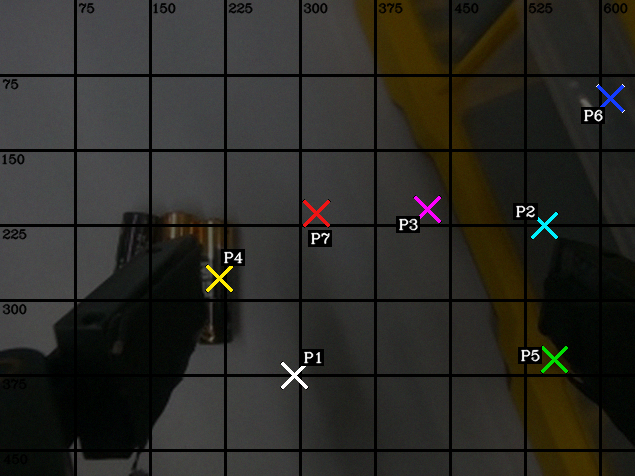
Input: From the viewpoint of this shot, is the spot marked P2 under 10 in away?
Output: Yes
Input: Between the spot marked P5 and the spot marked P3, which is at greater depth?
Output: The spot marked P3, it's more distant.
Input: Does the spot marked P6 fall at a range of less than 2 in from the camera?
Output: No
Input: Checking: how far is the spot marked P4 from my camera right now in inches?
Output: It's about 6.9 in away.
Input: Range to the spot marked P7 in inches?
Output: Close to 7.6 in.
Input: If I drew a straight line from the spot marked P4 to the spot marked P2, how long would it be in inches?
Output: roughly 4.9 in
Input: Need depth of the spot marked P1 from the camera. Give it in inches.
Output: I'd estimate 7.2 in.
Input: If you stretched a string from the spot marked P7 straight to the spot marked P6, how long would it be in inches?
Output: Somewhere around 4.7 in.
